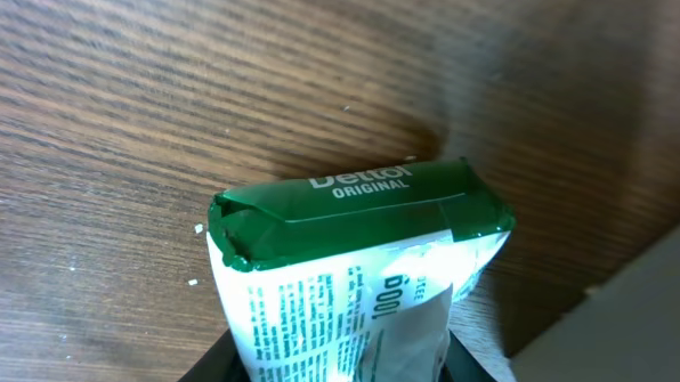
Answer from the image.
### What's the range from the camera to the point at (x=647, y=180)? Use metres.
0.11

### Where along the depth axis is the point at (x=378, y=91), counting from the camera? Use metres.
0.08

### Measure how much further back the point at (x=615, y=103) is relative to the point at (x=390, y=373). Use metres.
0.02

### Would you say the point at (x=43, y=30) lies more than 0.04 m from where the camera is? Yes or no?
yes

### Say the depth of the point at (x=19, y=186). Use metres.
0.09

